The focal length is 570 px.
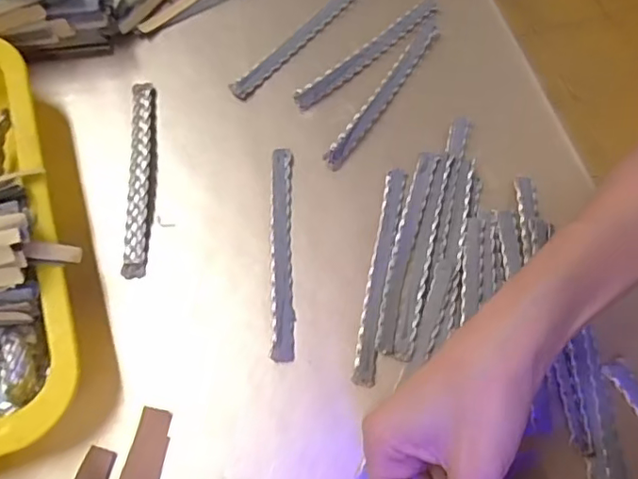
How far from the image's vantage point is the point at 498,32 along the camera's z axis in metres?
0.424

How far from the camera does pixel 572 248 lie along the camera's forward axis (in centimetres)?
27.6

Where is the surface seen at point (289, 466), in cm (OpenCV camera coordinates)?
(-1.6, 12.8, 32.2)

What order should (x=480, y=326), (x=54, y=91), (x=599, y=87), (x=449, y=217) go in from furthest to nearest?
(x=599, y=87) > (x=54, y=91) > (x=449, y=217) > (x=480, y=326)

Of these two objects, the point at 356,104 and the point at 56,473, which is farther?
the point at 356,104

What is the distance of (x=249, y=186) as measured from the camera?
0.381m

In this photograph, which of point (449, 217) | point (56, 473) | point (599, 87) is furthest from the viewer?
point (599, 87)

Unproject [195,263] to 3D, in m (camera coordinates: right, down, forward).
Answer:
(-0.077, 0.015, 0.361)

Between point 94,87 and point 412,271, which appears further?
point 94,87

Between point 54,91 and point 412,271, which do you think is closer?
point 412,271

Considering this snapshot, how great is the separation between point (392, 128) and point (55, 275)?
23.1 centimetres

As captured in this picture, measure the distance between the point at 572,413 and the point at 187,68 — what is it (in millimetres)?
338

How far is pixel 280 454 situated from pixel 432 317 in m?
0.118

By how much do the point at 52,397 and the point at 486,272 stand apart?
0.832ft

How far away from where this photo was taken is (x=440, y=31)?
419 mm

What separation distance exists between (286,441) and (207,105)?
229 millimetres

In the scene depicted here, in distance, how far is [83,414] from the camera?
1.086 ft

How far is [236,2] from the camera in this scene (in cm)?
42.6

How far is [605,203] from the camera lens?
0.949ft

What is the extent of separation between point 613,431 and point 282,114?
11.52 inches

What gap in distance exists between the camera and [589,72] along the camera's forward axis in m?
1.299

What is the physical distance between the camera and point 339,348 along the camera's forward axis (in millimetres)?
342

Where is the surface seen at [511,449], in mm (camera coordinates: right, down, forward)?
(83, 91, 240)
